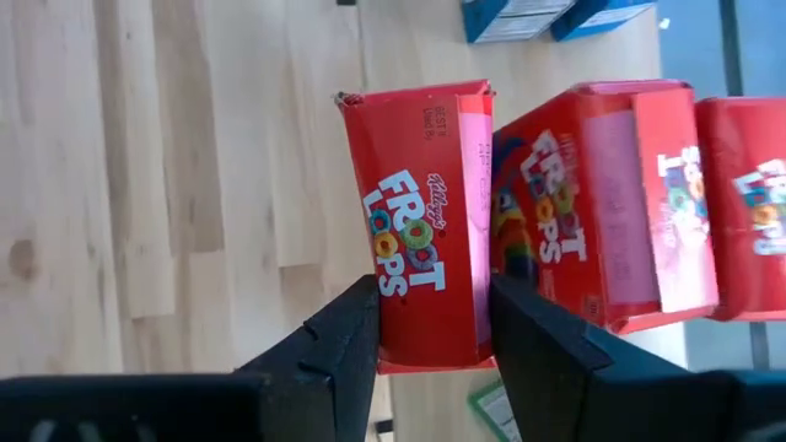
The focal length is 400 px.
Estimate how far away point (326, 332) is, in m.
0.07
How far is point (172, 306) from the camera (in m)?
0.34
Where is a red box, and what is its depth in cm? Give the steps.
Position in the image: (741, 122)
Edge pixels: (741, 98), (741, 319)
Size in pixels = 319 - 98 = 221 px
Actual size ≈ 7.0 cm
Depth = focal length × actual size / size in pixels = 400 × 7.0 / 221 = 12.7 cm
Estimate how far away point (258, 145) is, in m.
0.35
